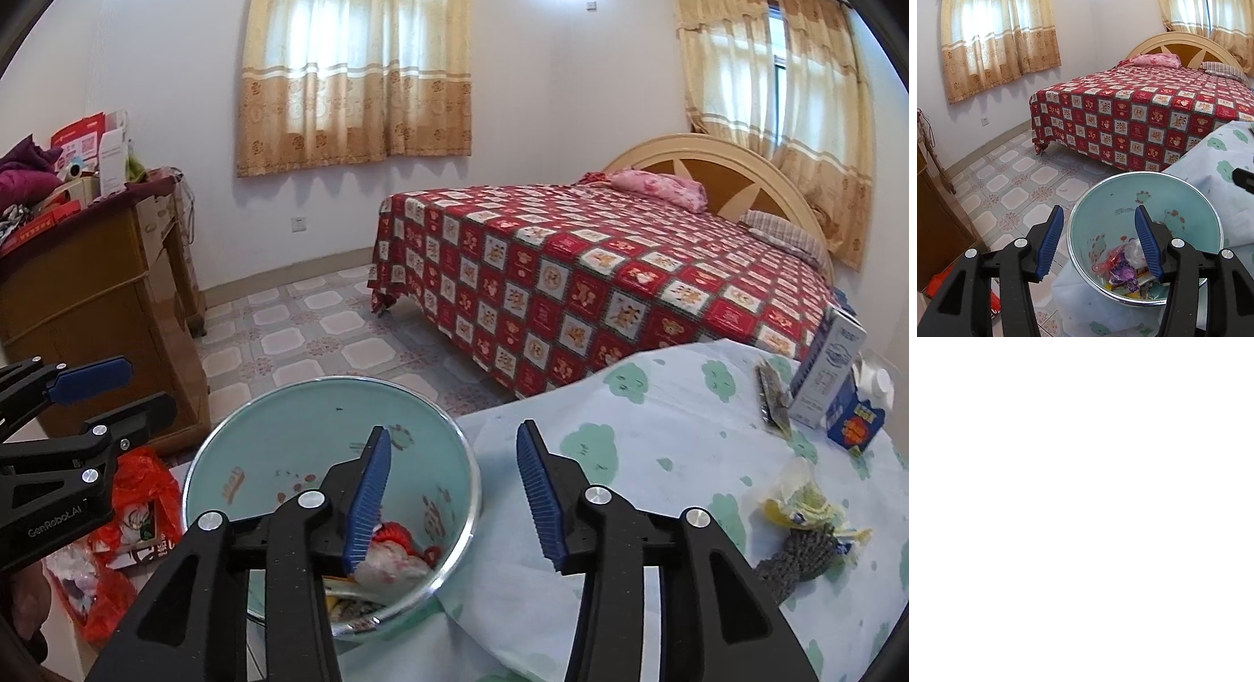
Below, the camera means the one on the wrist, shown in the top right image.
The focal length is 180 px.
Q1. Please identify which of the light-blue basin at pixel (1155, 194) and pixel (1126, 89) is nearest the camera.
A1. The light-blue basin at pixel (1155, 194)

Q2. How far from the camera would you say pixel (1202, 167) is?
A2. Approximately 292 millimeters

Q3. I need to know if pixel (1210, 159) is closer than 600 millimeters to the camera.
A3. Yes

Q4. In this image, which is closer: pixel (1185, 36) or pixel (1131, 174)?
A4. Pixel (1131, 174)

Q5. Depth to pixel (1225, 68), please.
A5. Approximately 1350 millimeters

